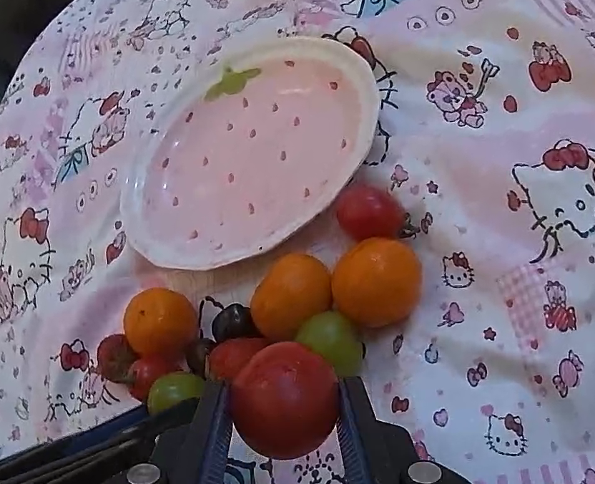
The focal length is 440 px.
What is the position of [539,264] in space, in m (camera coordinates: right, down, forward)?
(0.104, 0.008, 0.169)

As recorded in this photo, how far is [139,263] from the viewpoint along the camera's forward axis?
292mm

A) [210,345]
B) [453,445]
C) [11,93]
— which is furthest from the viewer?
[11,93]

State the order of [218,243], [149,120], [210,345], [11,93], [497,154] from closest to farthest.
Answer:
[497,154]
[210,345]
[218,243]
[149,120]
[11,93]

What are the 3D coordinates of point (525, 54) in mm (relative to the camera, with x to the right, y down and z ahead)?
(138, -116, 224)

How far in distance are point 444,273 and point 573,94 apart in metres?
0.13

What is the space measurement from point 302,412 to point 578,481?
0.11 meters

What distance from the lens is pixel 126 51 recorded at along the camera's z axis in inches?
18.78

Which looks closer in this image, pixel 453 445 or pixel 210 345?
pixel 453 445

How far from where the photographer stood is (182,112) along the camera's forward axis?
347 millimetres

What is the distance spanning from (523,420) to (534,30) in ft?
0.73

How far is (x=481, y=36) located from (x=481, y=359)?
0.20m

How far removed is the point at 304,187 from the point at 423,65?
0.369 feet

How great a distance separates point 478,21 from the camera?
0.25m

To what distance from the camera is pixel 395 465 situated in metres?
0.08

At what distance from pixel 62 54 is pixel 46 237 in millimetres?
319

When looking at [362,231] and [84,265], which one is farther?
[84,265]

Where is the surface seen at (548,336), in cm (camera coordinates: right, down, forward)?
(10.1, 3.6, 15.4)

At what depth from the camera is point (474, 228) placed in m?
0.20

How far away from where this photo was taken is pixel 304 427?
0.11 metres

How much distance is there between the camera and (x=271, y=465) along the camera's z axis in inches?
6.92

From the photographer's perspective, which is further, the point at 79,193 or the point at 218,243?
the point at 79,193

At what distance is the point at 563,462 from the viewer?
127 mm
